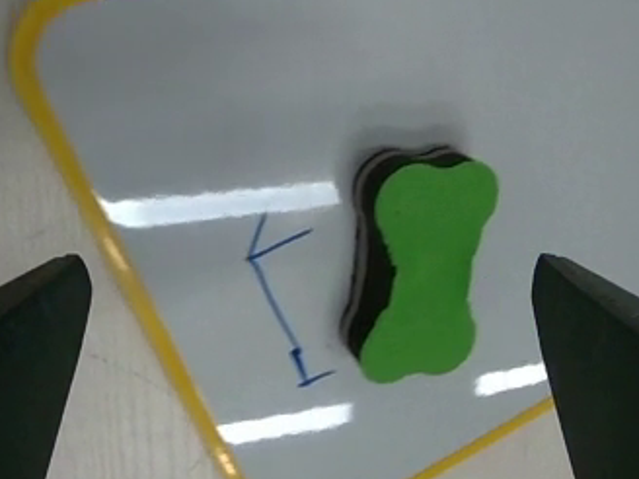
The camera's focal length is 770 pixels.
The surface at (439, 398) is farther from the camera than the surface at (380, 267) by 4 centimeters.
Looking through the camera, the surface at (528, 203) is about 26 centimeters away.
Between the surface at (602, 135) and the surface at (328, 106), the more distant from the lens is the surface at (602, 135).
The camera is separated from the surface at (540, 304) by 15 centimeters.
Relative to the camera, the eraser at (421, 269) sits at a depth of 24 centimeters.
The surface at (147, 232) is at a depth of 22 centimeters.
